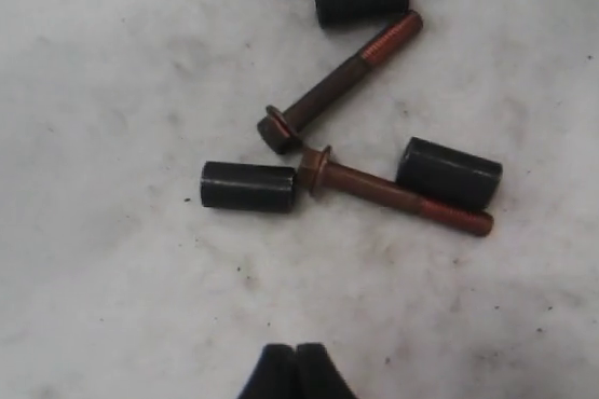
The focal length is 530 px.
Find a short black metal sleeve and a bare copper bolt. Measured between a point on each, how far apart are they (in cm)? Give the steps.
Short black metal sleeve: at (231, 186), depth ~ 19.3 cm
Bare copper bolt: at (282, 128), depth ~ 19.4 cm
Difference across the image ~ 2.8 cm
Depth difference = 19.4 - 19.3 = 0.1 cm
Straight-line distance = sqrt(difference across the image**2 + depth difference**2) = sqrt(2.8**2 + 0.1**2) = 2.8 cm
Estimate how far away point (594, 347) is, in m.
0.20
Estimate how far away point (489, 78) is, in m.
0.20
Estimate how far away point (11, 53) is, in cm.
21.8
